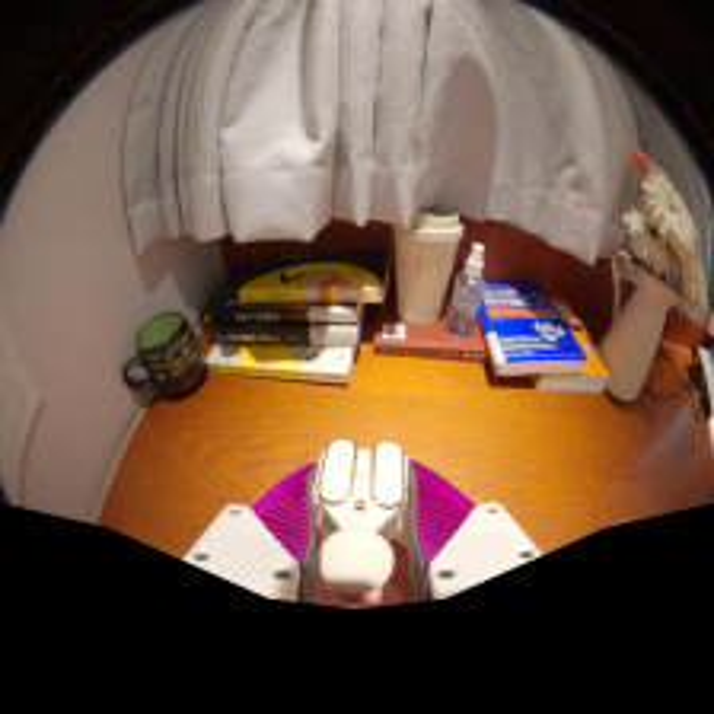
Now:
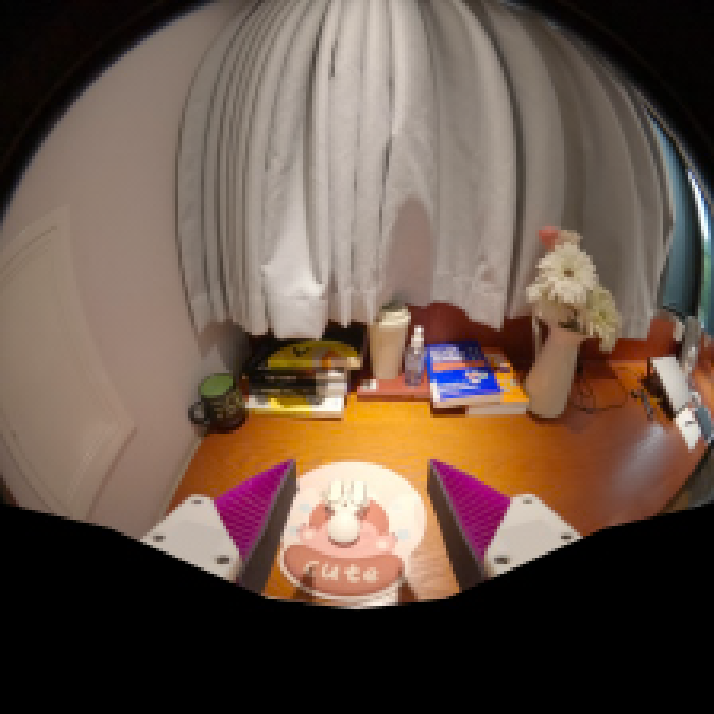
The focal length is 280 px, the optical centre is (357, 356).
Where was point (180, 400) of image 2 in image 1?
[113, 355]
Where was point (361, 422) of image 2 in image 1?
[380, 390]
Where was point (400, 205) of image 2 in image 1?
[453, 59]
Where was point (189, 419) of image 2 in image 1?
[124, 382]
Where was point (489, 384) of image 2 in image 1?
[568, 344]
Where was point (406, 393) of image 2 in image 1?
[451, 348]
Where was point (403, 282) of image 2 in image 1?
[453, 175]
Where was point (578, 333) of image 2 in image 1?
[674, 291]
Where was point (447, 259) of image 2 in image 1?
[510, 164]
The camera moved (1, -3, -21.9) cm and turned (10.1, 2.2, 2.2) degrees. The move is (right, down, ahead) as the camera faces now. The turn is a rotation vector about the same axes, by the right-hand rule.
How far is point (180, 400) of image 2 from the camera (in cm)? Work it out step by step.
Same point in image 1: (113, 355)
Lens distortion: too large to triangulate
Depth by eye ~ 45.3 cm
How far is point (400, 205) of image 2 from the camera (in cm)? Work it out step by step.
Same point in image 1: (453, 59)
Lens distortion: too large to triangulate
Depth by eye ~ 40.3 cm
